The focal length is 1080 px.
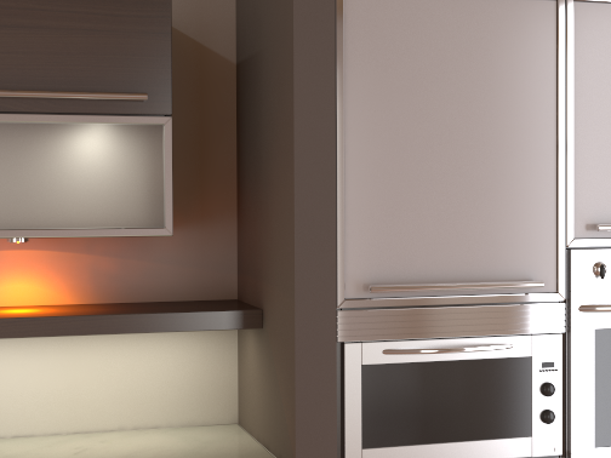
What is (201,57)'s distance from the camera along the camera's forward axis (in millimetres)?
2997

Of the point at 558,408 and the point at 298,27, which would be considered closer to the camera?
the point at 298,27

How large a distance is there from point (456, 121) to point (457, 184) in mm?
151

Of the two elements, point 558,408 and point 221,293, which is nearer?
point 558,408

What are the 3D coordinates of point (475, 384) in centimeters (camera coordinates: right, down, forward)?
(41, 38, 260)

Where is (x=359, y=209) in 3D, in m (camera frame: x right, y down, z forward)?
(0.13, -0.05, 2.51)

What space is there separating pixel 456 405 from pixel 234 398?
73cm

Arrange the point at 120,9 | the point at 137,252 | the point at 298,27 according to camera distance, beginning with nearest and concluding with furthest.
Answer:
the point at 298,27
the point at 120,9
the point at 137,252

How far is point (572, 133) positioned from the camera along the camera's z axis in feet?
8.72

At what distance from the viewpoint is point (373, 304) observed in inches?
99.3

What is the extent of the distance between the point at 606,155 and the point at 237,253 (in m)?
1.04

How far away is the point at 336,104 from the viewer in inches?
97.9

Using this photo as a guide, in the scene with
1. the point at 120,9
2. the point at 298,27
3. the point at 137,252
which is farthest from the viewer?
the point at 137,252

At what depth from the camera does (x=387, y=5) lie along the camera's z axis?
8.27 ft

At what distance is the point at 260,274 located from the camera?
2782 millimetres

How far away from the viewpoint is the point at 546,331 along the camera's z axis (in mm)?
2650

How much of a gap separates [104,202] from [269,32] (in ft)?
1.92

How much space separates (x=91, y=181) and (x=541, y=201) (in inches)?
43.4

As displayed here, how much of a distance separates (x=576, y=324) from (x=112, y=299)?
1.23 metres

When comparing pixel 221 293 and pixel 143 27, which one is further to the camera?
pixel 221 293

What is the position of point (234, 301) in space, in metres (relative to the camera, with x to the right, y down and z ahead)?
(-0.20, 0.20, 2.99)

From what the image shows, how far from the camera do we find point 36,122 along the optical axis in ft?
8.47

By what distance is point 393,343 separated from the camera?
2536mm
